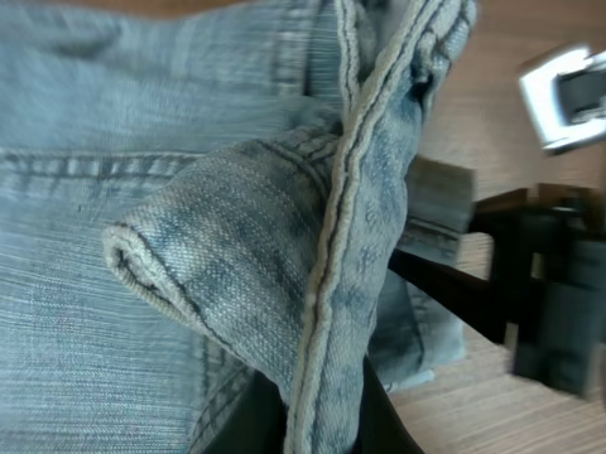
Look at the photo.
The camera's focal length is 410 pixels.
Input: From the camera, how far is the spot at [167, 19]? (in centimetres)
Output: Maybe 19.6 cm.
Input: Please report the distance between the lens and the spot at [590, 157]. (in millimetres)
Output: Estimated at 295 mm.
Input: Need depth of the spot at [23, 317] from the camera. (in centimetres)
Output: 18.8 cm from the camera.
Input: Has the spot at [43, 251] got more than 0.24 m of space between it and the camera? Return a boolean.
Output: false
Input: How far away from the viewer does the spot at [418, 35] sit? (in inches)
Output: It's 3.8 in away.
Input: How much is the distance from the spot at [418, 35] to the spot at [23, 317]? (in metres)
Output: My estimate is 0.199 m.
